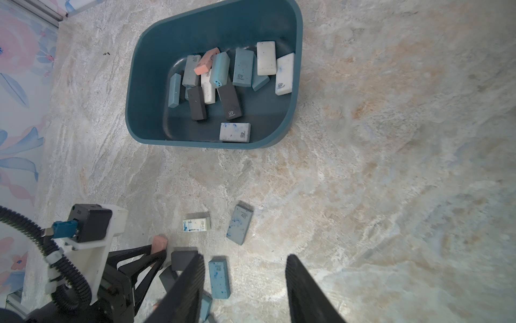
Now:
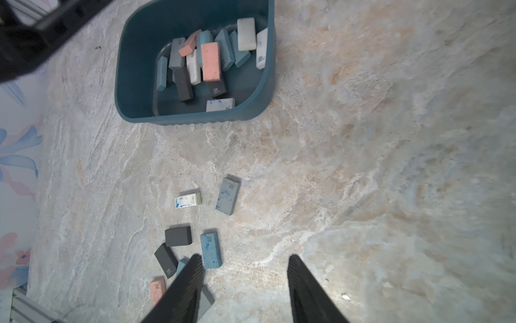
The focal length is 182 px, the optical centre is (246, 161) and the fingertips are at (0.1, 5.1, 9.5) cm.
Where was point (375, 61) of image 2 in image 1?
[402, 100]
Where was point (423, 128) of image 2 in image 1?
[452, 175]
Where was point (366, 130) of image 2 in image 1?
[390, 171]
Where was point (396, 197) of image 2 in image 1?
[419, 245]
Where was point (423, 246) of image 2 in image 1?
[447, 300]
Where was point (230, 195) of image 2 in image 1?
[242, 224]
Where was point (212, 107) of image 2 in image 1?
[226, 131]
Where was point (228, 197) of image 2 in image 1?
[240, 226]
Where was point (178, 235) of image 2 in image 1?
[185, 260]
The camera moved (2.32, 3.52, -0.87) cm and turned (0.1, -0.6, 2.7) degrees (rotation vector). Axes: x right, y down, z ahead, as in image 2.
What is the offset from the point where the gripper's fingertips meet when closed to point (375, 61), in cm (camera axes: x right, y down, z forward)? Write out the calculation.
In image 1: (402, 100)
Lens distortion: small, but non-square pixels can throw off triangulation
Estimated depth ≈ 20.4 cm
Right of the camera ≈ 14.6 cm
Down from the camera ≈ -10.5 cm
Offset = (right, down, depth) − fingertips = (14.6, -10.5, 20.4) − (0.1, 5.1, 9.5) = (14.5, -15.6, 10.9) cm
If I closed now, would that point be between the fingertips? no
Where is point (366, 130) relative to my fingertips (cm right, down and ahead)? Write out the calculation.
In image 1: (390, 171)
Lens distortion: small, but non-square pixels can throw off triangulation
Estimated depth ≈ 20.3 cm
Right of the camera ≈ 13.5 cm
Down from the camera ≈ -3.2 cm
Offset = (right, down, depth) − fingertips = (13.5, -3.2, 20.3) − (0.1, 5.1, 9.5) = (13.4, -8.3, 10.8) cm
If I closed now, would that point be between the fingertips? no
